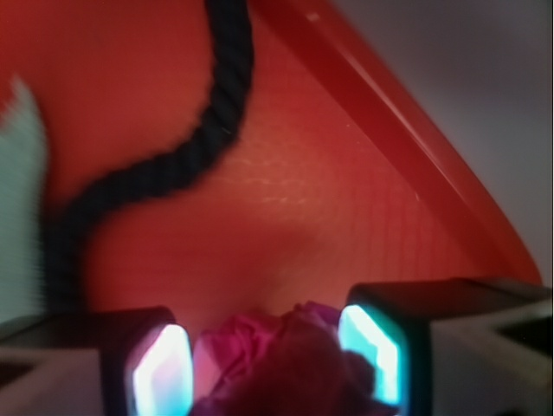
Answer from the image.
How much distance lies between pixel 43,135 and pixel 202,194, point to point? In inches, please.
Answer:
3.3 inches
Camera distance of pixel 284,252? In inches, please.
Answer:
5.5 inches
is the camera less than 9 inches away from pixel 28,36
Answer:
Yes
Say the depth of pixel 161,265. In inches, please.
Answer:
5.4 inches
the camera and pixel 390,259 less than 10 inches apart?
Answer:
Yes
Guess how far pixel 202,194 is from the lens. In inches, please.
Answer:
5.3 inches
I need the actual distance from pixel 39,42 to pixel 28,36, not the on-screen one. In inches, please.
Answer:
0.3 inches
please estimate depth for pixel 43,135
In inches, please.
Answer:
5.1 inches
